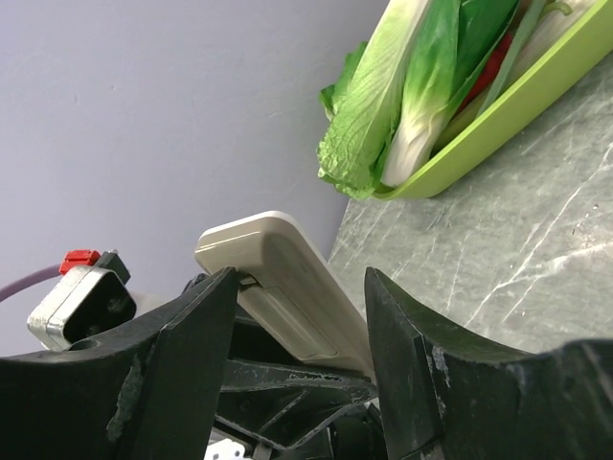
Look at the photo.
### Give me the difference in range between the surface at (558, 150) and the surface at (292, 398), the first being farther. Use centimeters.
17.8

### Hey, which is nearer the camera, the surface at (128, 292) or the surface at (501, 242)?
surface at (128, 292)

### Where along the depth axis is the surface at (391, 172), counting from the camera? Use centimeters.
45.3

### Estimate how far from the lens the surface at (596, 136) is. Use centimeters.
35.5

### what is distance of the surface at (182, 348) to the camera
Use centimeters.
8.8

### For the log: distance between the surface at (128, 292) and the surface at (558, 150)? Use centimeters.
41.1

